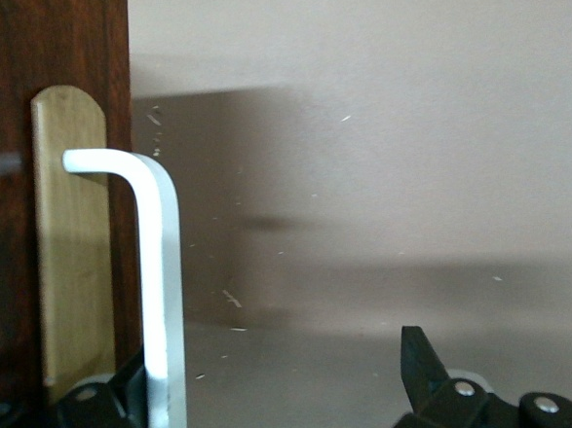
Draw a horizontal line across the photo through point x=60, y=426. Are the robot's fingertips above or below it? In the photo, the robot's fingertips are above point x=60, y=426.
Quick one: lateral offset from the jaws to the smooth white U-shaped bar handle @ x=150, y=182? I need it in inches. Approximately 1.5 inches to the left.
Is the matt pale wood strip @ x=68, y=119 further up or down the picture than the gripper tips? In the picture, the matt pale wood strip @ x=68, y=119 appears further up.
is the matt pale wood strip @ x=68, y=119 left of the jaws Yes
